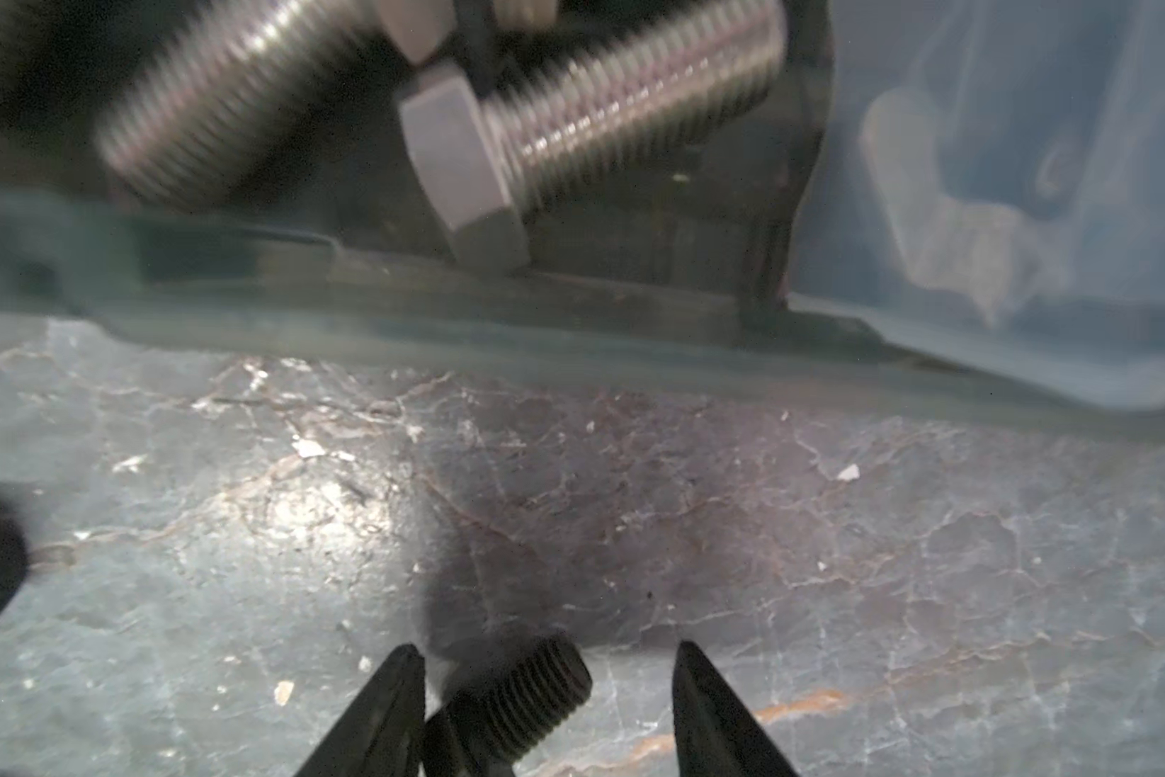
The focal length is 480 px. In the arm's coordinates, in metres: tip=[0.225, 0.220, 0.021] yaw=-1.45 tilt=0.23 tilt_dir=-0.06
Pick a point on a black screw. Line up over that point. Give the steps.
Black screw: pixel (506, 724)
Going straight down, the gripper lands at: (543, 655)
Error right in the picture ≈ -0.008 m
Error up in the picture ≈ -0.011 m
Picture right, in the arm's axes = (cos(yaw), sin(yaw)) = (cos(-1.45), sin(-1.45)) = (0.121, -0.993)
Picture up, in the arm's axes = (-sin(yaw), cos(yaw)) = (0.993, 0.121)
Move = error right × picture right + error up × picture up = -0.008 × (0.121, -0.993) + (-0.011) × (0.993, 0.121) = (-0.012, 0.007) m
New position = tip + move = (0.225, 0.220) + (-0.012, 0.007) = (0.213, 0.227) m
Distance to move = √((-0.012)² + 0.007²) = 0.014 m
Lined up already (within 0.02 m)? 0.014 < 0.02, so yes
